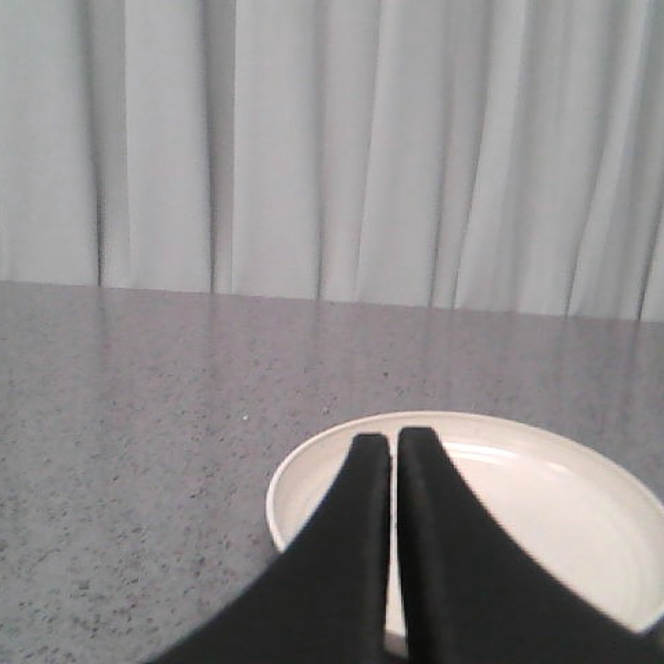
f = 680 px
For the next grasp on the white plate at pixel (576,511), shift left or shift right?
right
Operator here: in the gripper camera, should I jog up or down to aim at the white plate at pixel (576,511)?
down
How deep is the white plate at pixel (576,511) relative to the fingertips, in the gripper's pointing direction (centimetres)? Digits only.
20.0
